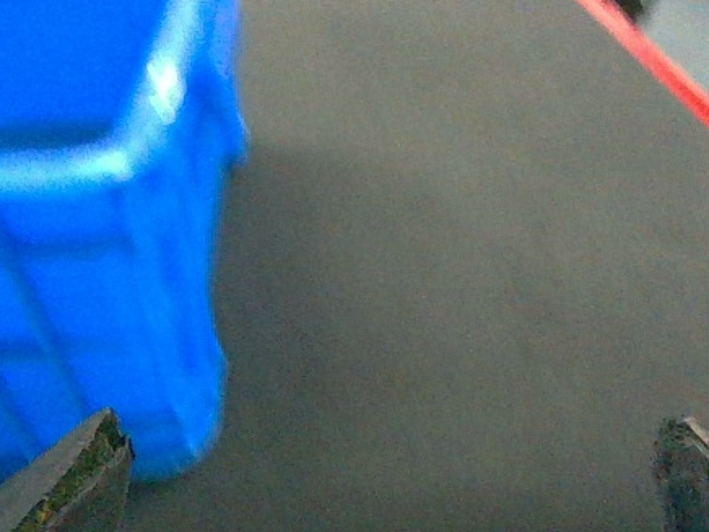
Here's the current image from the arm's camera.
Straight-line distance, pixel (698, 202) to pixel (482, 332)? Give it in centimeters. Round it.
22 centimeters.

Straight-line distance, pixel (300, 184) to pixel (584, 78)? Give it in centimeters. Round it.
33 centimeters.

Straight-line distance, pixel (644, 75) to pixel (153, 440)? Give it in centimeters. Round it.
58 centimeters.

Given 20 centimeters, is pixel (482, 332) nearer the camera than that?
No.

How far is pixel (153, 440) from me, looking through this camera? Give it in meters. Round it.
0.28 meters.

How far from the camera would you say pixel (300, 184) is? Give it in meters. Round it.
0.48 meters.

